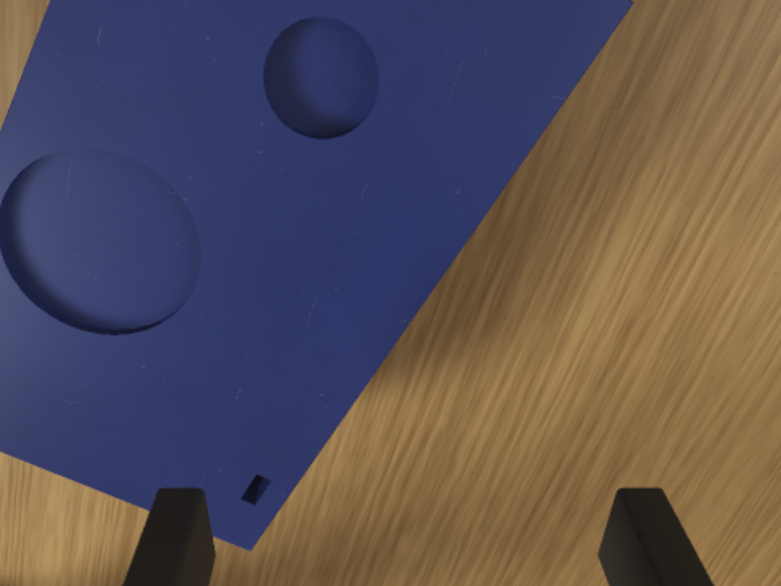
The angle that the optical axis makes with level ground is 66 degrees.
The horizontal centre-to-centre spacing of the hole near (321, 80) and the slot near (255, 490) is 121 mm.
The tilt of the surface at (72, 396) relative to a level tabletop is 0 degrees.
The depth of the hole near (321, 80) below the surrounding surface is 5 mm.
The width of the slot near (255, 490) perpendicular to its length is 5 mm.
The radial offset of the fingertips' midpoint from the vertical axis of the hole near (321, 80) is 89 mm.
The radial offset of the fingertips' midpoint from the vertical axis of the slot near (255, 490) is 52 mm.
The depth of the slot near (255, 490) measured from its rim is 9 mm.
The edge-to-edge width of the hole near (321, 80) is 27 mm.
